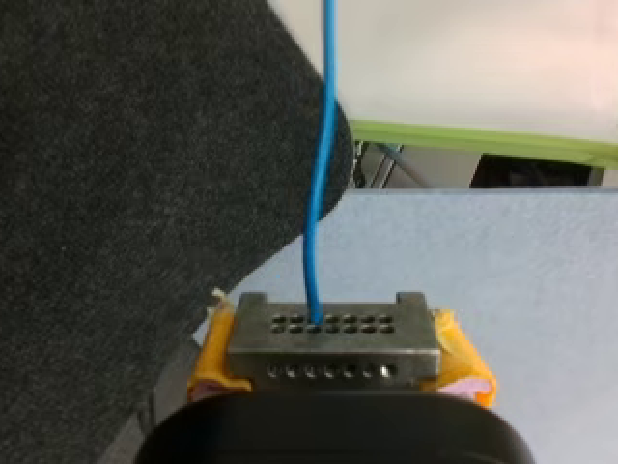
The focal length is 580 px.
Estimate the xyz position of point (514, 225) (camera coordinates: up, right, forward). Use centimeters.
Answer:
(0.5, 15.2, 42.8)

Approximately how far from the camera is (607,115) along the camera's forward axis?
357 mm

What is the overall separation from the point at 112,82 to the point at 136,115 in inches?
1.03

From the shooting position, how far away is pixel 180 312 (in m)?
0.462

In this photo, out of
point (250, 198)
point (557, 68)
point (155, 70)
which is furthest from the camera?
point (250, 198)

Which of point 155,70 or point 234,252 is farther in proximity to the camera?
point 234,252

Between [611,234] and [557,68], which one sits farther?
[611,234]

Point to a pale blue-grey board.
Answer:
[586, 290]

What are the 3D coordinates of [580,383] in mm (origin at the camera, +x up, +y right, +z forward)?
(-146, 261, 553)

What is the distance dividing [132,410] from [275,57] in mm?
292

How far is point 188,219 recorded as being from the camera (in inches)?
17.55

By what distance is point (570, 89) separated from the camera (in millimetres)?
353

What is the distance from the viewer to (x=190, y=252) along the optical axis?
453mm

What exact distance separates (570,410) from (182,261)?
43.2 centimetres

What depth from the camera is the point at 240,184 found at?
0.456m

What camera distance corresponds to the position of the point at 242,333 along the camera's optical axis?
11.5 centimetres

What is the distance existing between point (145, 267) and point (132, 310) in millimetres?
33

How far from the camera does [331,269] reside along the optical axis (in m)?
0.537
